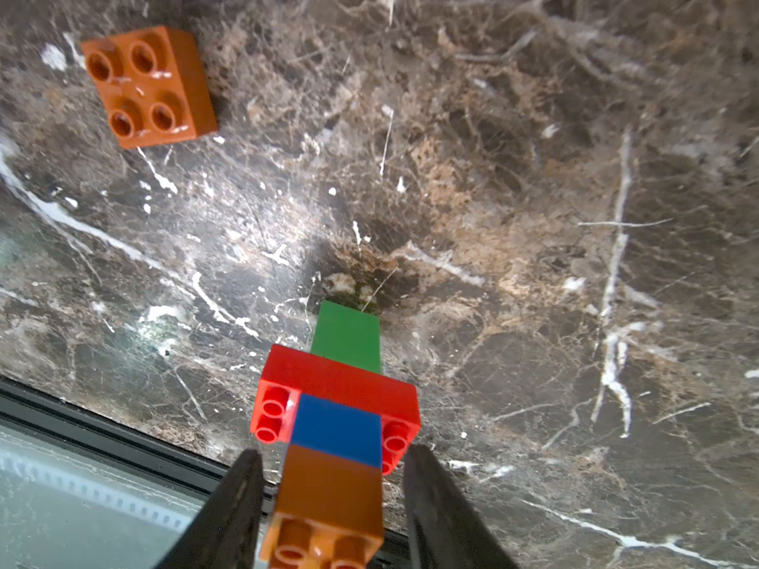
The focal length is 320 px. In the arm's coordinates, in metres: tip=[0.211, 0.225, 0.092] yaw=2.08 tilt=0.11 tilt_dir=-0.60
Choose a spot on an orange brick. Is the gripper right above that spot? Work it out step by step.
Orange brick: pixel (144, 68)
Going straight down, the gripper lands at: (346, 377)
Error right in the picture ≈ -0.072 m
Error up in the picture ≈ 0.096 m
Picture right, in the arm's axes = (cos(yaw), sin(yaw)) = (cos(2.08), sin(2.08)) = (-0.487, 0.873)
Picture up, in the arm's axes = (-sin(yaw), cos(yaw)) = (-0.873, -0.487)
Move = error right · picture right + error up · picture up = -0.072 · (-0.487, 0.873) + 0.096 · (-0.873, -0.487) = (-0.049, -0.110) m
Target = tip + move = (0.211, 0.225) + (-0.049, -0.110) = (0.162, 0.115) m
Length of the move = √((-0.049)² + (-0.110)²) = 0.120 m
Lined up (within 0.02 m)? 0.120 ≥ 0.02, so no
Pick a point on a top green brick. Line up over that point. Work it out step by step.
Top green brick: pixel (347, 333)
Going straight down, the gripper lands at: (346, 377)
Error right in the picture ≈ -0.002 m
Error up in the picture ≈ -0.003 m
Picture right, in the arm's axes = (cos(yaw), sin(yaw)) = (cos(2.08), sin(2.08)) = (-0.487, 0.873)
Picture up, in the arm's axes = (-sin(yaw), cos(yaw)) = (-0.873, -0.487)
Move = error right · picture right + error up · picture up = -0.002 · (-0.487, 0.873) + (-0.003) · (-0.873, -0.487) = (0.004, 0.000) m
Target = tip + move = (0.211, 0.225) + (0.004, 0.000) = (0.215, 0.225) m
Length of the move = √(0.004² + 0.000²) = 0.004 m
Already lined up (within 0.02 m)? 0.004 < 0.02, so yes
